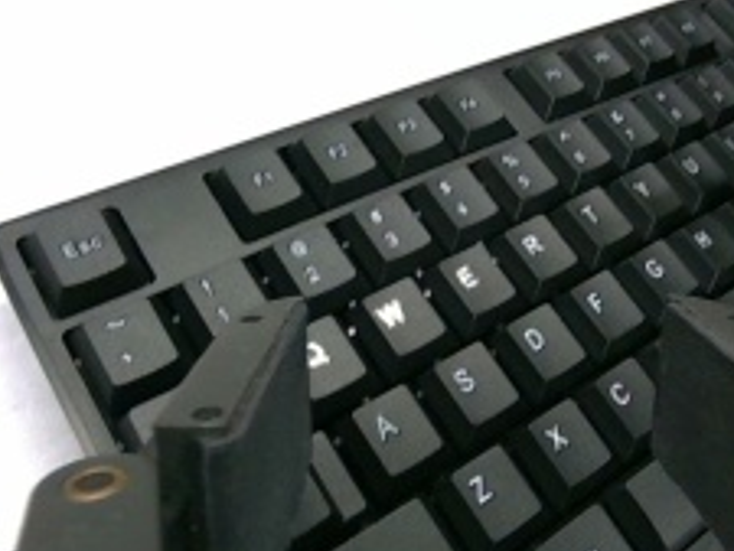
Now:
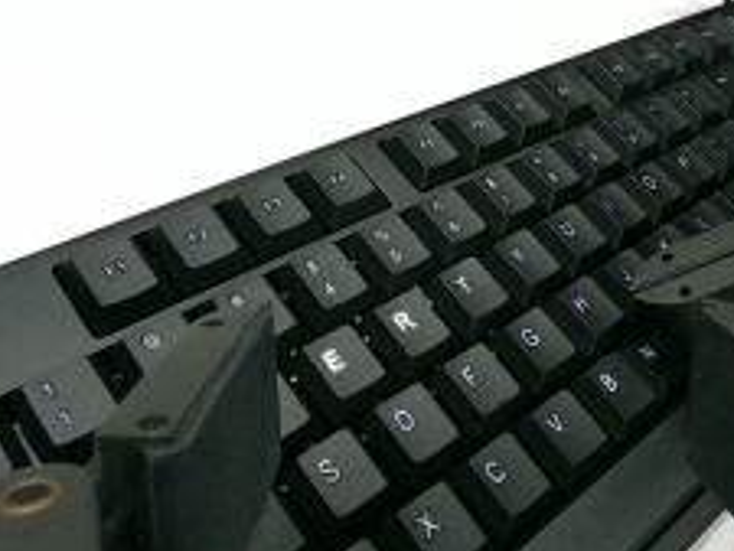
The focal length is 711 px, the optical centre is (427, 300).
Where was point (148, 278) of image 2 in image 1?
[293, 190]
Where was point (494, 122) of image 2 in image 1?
[619, 56]
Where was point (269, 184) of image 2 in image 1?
[402, 106]
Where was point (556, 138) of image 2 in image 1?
[678, 75]
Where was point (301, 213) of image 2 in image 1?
[434, 135]
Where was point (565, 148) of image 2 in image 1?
[689, 85]
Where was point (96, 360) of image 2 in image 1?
[247, 262]
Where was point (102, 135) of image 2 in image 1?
[234, 55]
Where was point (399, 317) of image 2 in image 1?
[528, 241]
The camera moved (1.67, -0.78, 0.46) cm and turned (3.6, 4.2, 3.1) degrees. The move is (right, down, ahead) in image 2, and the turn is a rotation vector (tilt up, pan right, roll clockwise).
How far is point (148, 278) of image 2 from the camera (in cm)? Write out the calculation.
Match in image 1: (293, 190)
Lens distortion: small
Corrected for the turn = (293, 190) rotated by (-3.6, -4.2, -3.1) degrees = (235, 243)
Shift in x = 235 - 148 = 87 px
Pixels from centre = 235 - 427 = -192 px
Depth = (focal length × move right - pixels from centre × move ahead) / shift = (711 × 1.67 - (-192) × 0.46) / 87 = (1187.37 - (-88.32)) / 87 = 1275.69 / 87 = 14.7 cm
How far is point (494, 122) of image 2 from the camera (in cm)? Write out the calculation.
Match in image 1: (619, 56)
Lens distortion: small
Corrected for the turn = (619, 56) rotated by (-3.6, -4.2, -3.1) degrees = (549, 100)
Shift in x = 549 - 494 = 55 px
Pixels from centre = 549 - 427 = 122 px
Depth = (focal length × move right - pixels from centre × move ahead) / shift = (711 × 1.67 - 122 × 0.46) / 55 = (1187.37 - 56.12) / 55 = 1131.25 / 55 = 20.6 cm
